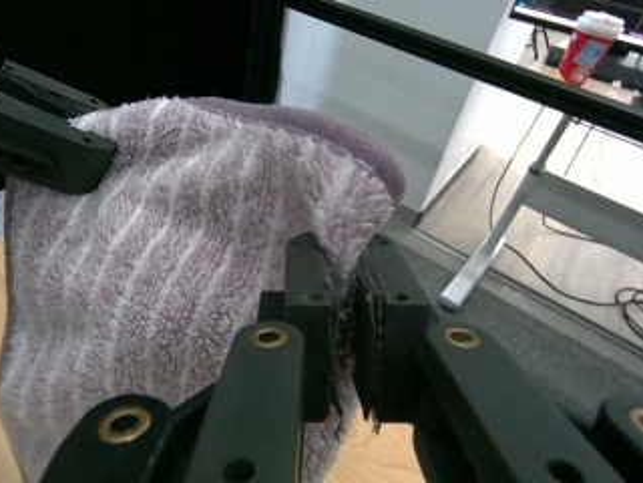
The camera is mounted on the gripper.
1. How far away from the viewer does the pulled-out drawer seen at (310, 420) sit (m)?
I don't see any pulled-out drawer in this image.
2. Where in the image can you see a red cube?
I can't find the red cube in this picture.
3. Let me know the depth of the towel seen at (175, 292). (in m)
0.13 m.
